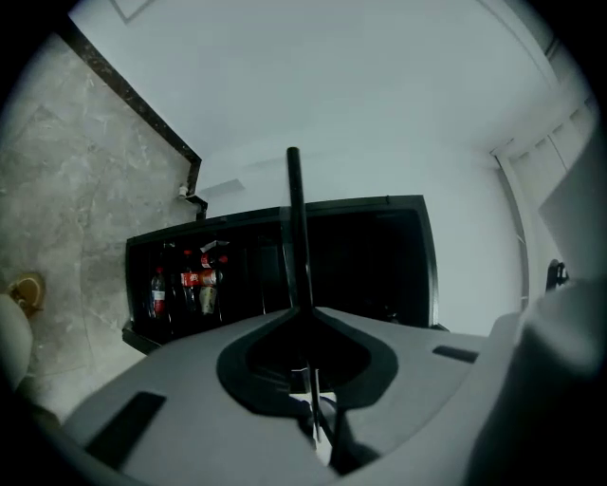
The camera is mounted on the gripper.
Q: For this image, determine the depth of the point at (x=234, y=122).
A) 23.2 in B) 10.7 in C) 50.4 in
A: A
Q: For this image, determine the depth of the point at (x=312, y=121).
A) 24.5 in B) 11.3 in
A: A
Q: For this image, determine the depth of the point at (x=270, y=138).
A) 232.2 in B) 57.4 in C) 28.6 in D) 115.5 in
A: C
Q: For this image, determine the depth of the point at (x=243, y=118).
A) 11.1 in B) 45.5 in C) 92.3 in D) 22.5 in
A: D
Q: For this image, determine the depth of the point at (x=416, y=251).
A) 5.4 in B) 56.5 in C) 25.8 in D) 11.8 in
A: D
